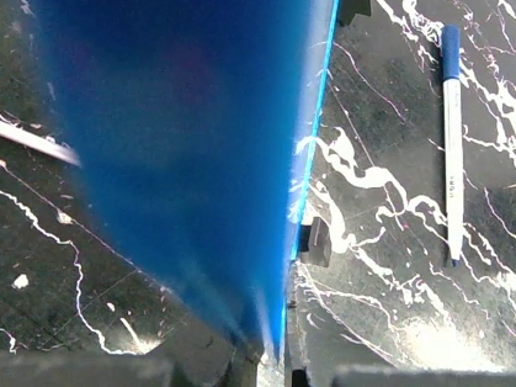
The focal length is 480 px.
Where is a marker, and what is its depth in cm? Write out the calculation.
Location: (451, 33)
Opposite edges: (450, 25), (456, 265)
Apparent size = sqrt((456 - 450)**2 + (265 - 25)**2) = 240 px
Actual size ~ 15.9 cm
Distance from the camera = focal length * actual size / apparent size = 480 * 15.9 / 240 = 31.8 cm
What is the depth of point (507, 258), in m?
0.326
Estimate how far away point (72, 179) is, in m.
0.184
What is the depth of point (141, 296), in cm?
19.0
